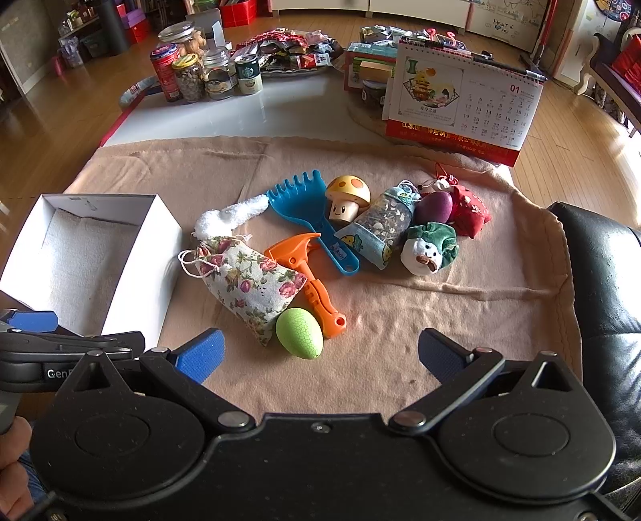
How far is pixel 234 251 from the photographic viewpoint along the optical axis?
1.108 feet

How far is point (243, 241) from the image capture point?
1.252 feet

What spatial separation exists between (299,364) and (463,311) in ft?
0.705

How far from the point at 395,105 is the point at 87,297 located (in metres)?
0.544

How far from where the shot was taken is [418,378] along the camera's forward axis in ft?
1.097

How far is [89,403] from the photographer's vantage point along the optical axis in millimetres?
51

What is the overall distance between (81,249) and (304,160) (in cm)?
41.3

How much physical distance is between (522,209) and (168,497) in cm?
52.0

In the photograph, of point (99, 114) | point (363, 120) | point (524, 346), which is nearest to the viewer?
point (524, 346)

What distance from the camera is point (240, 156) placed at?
0.459m

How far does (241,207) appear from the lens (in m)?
0.380

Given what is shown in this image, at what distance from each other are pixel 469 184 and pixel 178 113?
60.0 cm

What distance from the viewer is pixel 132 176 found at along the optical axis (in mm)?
451

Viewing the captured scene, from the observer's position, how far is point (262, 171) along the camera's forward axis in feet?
1.453

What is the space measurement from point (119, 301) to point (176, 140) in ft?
1.198

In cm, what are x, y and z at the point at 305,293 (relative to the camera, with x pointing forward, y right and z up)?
(34.5, -2.3, -2.7)

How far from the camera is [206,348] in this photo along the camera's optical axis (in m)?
0.109

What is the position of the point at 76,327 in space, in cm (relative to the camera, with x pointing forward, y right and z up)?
(32.6, -37.2, -8.5)

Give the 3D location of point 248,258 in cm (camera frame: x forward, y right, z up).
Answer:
(33.6, -8.9, 1.3)

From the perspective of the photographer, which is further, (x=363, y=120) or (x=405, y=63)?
(x=363, y=120)

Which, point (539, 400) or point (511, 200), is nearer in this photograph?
point (539, 400)

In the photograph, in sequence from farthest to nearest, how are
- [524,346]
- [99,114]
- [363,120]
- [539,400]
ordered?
[99,114]
[363,120]
[524,346]
[539,400]

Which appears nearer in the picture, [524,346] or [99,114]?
[524,346]
